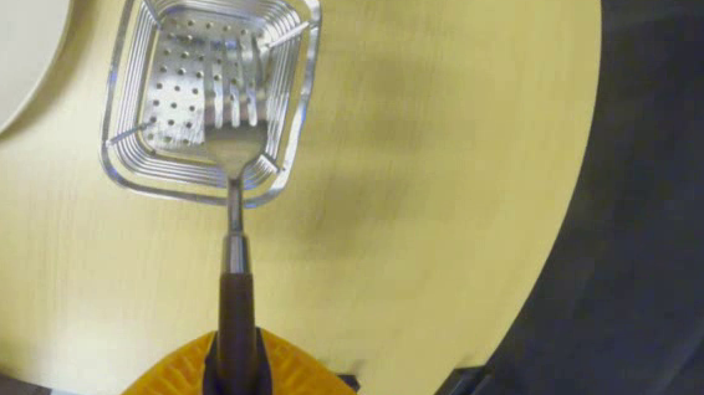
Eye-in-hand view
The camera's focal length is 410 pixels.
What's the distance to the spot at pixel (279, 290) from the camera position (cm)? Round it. About 29 cm.
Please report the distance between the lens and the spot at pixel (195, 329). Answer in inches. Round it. Depth: 11 in.
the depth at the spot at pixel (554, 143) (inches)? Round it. About 14 in from the camera.
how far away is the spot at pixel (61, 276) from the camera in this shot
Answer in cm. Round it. It's roughly 22 cm from the lens.
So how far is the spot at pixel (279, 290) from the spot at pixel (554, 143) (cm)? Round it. Somewhere around 29 cm.
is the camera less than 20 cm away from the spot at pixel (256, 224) No
